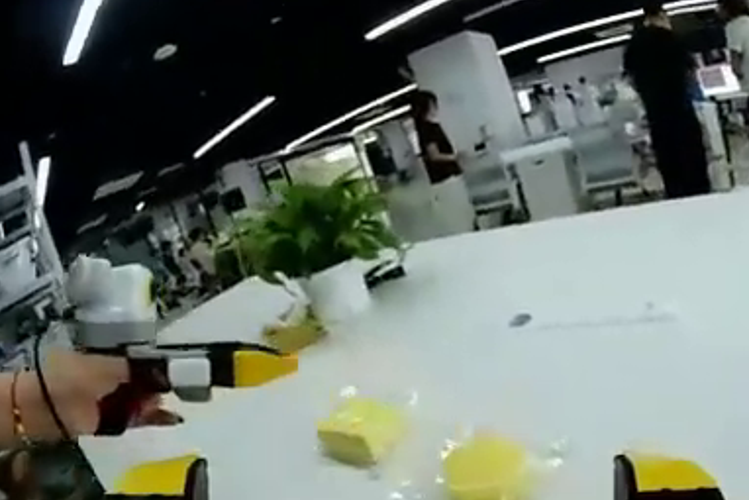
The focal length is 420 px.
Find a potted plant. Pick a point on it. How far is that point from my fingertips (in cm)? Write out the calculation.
Where the fingertips would meet: pixel (444, 449), depth ≈ 12.8 cm
Potted plant: pixel (310, 238), depth ≈ 80.9 cm
Forward = object depth − fingertip depth = 80.9 − 12.8 = 68.1 cm
Right of the fingertips ≈ -21.0 cm
Down from the fingertips ≈ -14.0 cm
Total distance = √(forward² + right² + down²) = √(68.1² + (-21.0)² + (-14.0)²) = 72.6 cm
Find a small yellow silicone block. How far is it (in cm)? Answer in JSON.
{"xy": [361, 430], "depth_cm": 44.4}
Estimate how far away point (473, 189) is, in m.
3.718
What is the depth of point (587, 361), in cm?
48.1
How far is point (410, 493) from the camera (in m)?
0.380
